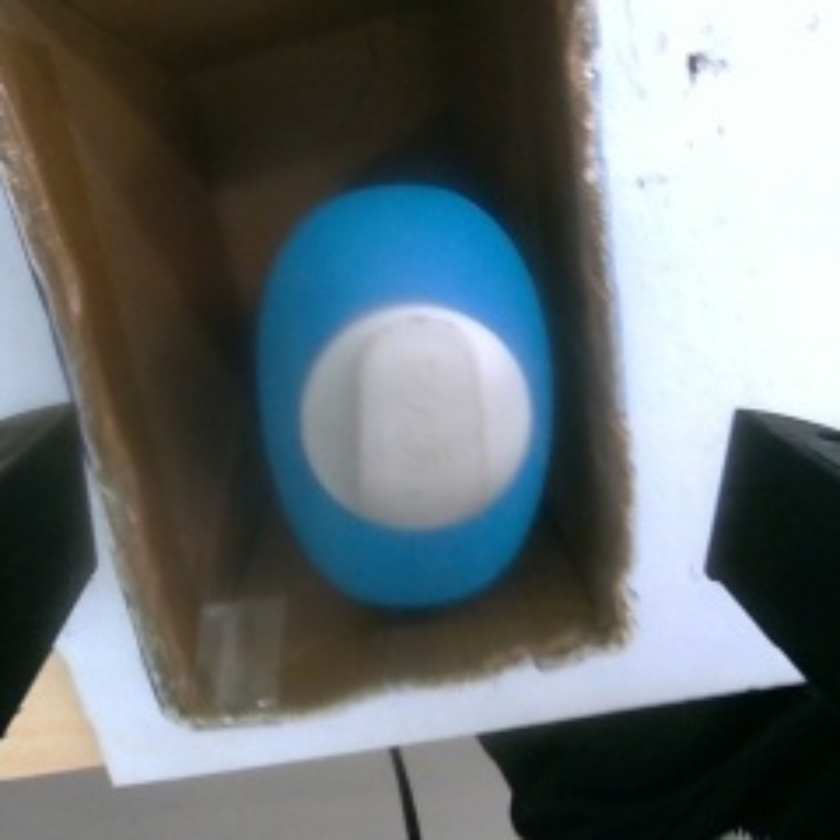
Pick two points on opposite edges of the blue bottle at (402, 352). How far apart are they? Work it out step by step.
Actual size ≈ 7.9 cm
Opposite edges: (391, 185), (421, 608)
Size in pixels = √((421 − 391)² + (608 − 185)²) = 424 px
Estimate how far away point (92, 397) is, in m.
0.142
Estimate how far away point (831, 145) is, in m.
0.268
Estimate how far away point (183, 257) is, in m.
0.223
